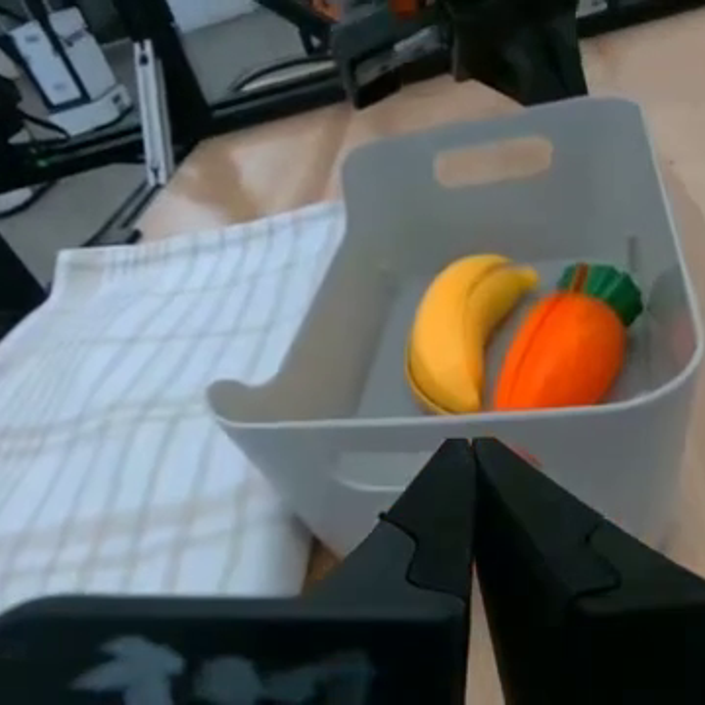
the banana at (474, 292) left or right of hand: right
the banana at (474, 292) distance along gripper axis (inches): 7.1
